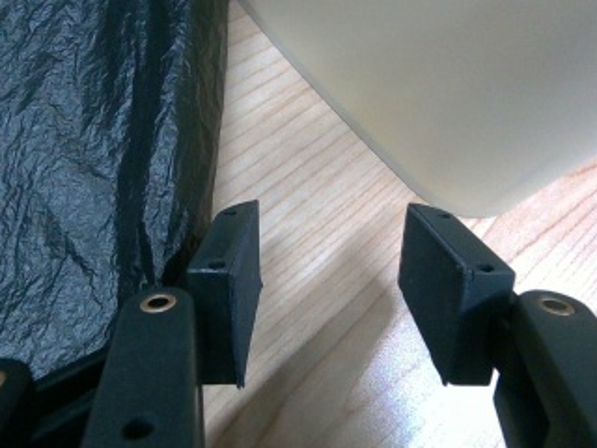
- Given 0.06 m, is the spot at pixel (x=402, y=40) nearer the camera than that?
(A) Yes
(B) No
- B
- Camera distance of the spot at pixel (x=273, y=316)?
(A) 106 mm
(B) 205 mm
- A
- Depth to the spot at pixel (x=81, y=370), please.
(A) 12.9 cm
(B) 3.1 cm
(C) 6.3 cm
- C
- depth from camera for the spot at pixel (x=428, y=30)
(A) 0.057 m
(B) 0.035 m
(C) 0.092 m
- C
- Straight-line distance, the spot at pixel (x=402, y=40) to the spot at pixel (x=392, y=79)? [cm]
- 1.1 cm
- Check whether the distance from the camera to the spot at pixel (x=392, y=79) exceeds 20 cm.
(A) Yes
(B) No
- B
